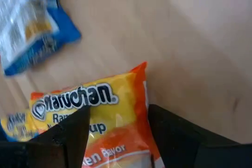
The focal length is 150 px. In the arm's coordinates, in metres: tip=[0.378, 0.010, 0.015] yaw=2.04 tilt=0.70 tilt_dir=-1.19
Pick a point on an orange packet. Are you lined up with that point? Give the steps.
Orange packet: at (103, 123)
Spot straight below the gripper: (118, 110)
Gap right in the image ~ -0.006 m
Gap up in the image ~ -0.010 m
Image right, in the arm's axes = (cos(yaw), sin(yaw)) = (cos(2.04), sin(2.04)) = (-0.452, 0.892)
Image up, in the arm's axes = (-sin(yaw), cos(yaw)) = (-0.892, -0.452)
Move = gap right * image right + gap up * image up = -0.006 * (-0.452, 0.892) + (-0.010) * (-0.892, -0.452) = (0.012, -0.001) m
Goal = tip + move = (0.378, 0.010) + (0.012, -0.001) = (0.390, 0.009) m
Length of the move = sqrt(0.012**2 + (-0.001)**2) = 0.012 m
Lined up (within 0.02 m)? 0.012 < 0.02, so yes
